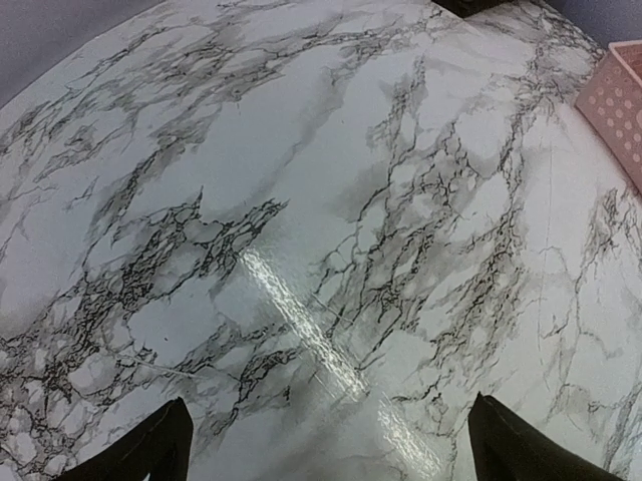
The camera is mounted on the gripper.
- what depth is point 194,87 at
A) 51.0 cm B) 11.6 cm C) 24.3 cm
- C
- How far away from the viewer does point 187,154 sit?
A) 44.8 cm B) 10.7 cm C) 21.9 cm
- C
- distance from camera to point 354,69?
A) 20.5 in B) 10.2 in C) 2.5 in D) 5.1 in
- B
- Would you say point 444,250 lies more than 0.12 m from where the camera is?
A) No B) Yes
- B
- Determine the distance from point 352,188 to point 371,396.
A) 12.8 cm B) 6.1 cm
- A
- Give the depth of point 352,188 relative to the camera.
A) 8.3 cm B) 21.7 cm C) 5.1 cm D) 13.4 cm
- B
